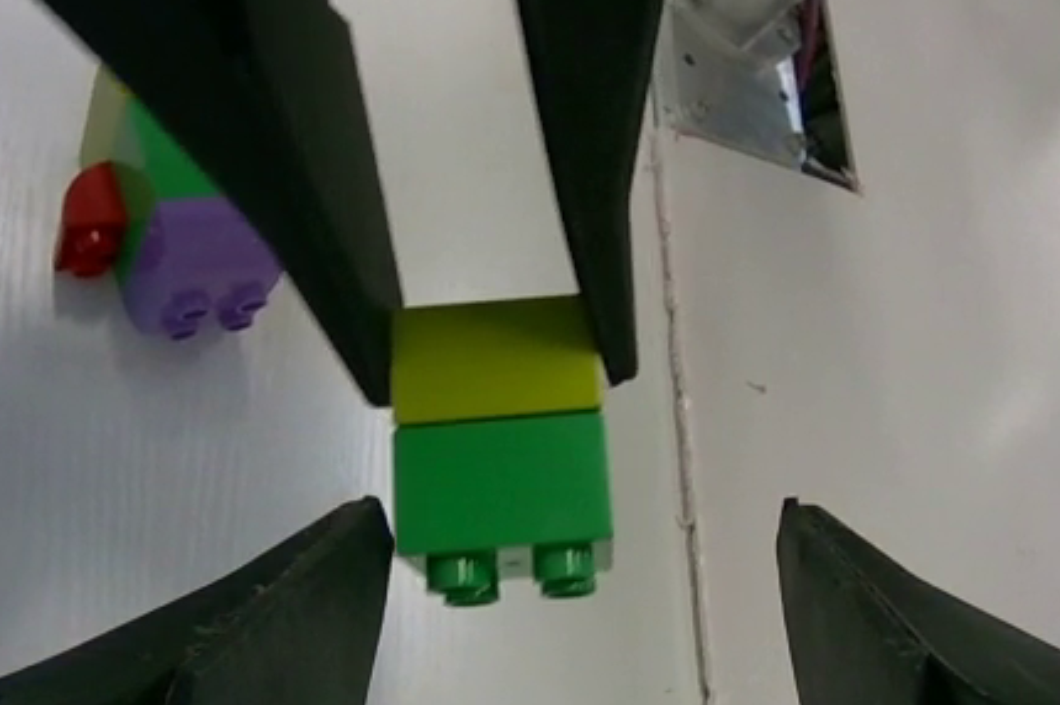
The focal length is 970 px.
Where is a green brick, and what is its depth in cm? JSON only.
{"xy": [506, 489], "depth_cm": 14.0}
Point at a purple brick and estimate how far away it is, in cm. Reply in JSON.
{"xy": [205, 267], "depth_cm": 25.9}
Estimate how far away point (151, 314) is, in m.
0.273
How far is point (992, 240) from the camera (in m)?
0.566
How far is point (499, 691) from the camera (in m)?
0.321
